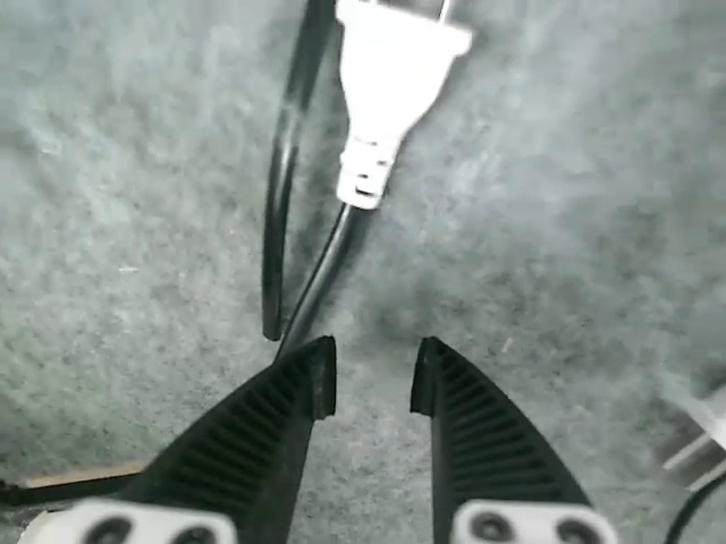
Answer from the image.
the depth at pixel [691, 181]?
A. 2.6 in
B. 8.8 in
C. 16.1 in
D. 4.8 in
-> D.
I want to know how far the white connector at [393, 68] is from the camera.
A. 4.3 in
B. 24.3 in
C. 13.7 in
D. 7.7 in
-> A.
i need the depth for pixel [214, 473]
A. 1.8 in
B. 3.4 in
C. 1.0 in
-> B.
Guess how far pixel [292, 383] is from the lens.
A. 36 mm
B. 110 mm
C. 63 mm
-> B.
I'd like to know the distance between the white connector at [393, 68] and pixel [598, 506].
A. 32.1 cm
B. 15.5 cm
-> B.
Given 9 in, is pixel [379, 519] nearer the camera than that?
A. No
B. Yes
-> B.
